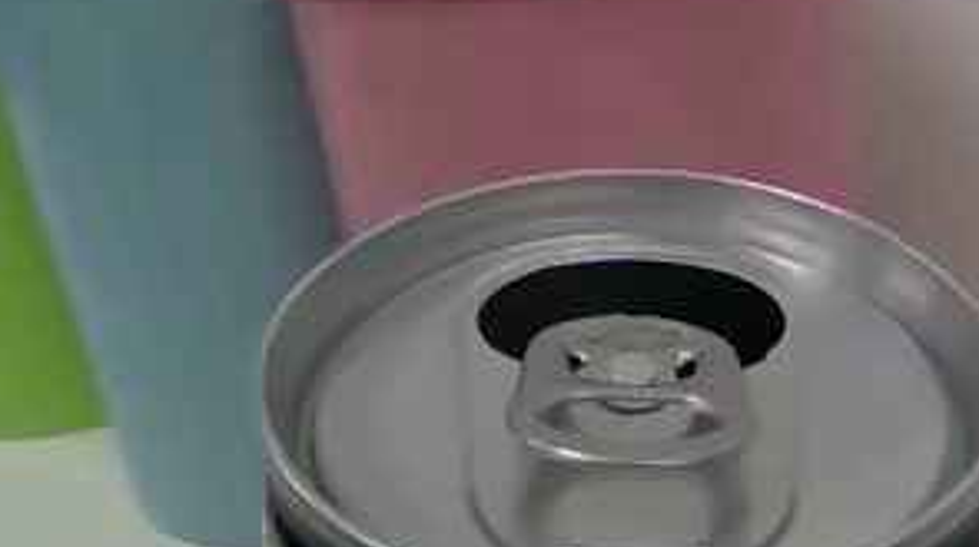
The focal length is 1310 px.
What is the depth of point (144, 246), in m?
0.42
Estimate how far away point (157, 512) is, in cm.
48.7
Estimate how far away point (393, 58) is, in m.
0.31
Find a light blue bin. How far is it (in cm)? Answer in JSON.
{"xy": [154, 183], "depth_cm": 41.4}
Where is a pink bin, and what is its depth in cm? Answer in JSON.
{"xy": [585, 67], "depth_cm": 29.8}
